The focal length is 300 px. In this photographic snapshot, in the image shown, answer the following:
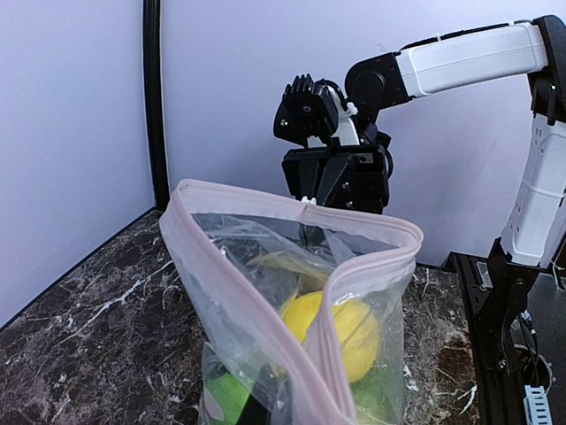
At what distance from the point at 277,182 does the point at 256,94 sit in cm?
19.6

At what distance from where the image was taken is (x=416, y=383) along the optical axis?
0.325m

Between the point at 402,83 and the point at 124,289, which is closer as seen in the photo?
the point at 402,83

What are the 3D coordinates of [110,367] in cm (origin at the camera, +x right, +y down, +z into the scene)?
(-21.8, 20.4, 32.6)

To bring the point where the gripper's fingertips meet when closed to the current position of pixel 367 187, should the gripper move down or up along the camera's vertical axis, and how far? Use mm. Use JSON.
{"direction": "up", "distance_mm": 79}

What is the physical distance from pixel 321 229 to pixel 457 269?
0.498 m

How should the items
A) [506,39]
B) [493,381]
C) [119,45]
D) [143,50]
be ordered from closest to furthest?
1. [506,39]
2. [493,381]
3. [119,45]
4. [143,50]

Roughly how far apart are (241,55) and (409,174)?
1.360 ft

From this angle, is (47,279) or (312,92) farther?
(47,279)

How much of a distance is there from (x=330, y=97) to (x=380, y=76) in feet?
0.321

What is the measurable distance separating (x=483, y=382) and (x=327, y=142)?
387 mm

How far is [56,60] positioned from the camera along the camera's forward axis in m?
0.390

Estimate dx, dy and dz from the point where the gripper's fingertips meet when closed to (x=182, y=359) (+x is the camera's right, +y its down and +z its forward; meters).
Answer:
(-0.125, 0.137, 0.264)

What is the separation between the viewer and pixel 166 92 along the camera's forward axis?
0.650m

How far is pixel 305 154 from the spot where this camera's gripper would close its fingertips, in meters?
0.229

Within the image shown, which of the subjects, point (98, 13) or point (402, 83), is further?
point (98, 13)

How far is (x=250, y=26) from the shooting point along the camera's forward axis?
529mm

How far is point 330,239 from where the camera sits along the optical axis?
0.193 m

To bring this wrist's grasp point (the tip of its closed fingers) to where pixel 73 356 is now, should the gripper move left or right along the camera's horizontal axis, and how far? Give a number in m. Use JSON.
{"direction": "left", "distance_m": 0.286}

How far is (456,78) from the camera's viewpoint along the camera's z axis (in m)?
0.261

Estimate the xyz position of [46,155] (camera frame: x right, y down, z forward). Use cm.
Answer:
(-40.6, -10.3, 42.5)

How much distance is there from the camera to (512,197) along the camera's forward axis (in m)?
0.499

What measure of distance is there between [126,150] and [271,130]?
1.092 ft

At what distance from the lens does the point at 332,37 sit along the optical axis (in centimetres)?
49.4

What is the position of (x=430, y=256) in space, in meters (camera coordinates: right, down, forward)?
(0.347, 0.096, 0.618)

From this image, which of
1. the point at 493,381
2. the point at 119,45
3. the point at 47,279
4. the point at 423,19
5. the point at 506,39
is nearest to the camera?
the point at 506,39

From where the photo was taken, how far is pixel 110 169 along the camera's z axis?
1.930 ft
